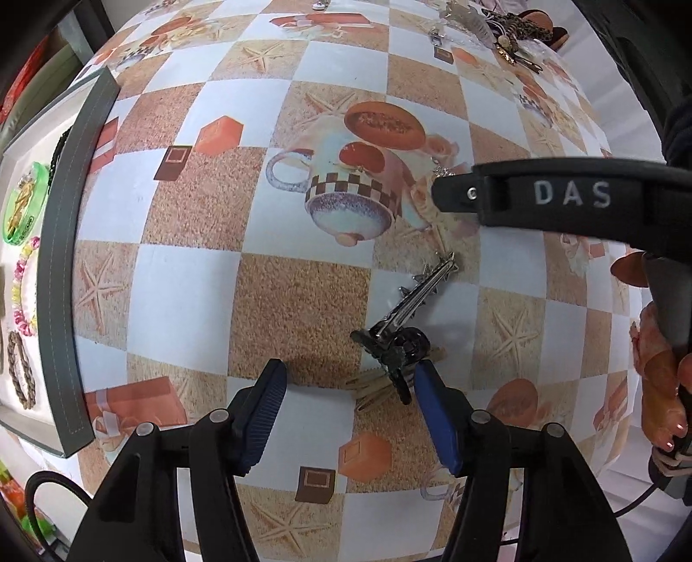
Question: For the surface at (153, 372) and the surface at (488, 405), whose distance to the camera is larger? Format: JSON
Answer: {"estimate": "surface at (488, 405)"}

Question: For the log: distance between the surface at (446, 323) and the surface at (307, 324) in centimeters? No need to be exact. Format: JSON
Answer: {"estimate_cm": 7}

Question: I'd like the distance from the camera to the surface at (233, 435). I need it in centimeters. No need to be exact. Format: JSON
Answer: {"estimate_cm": 6}

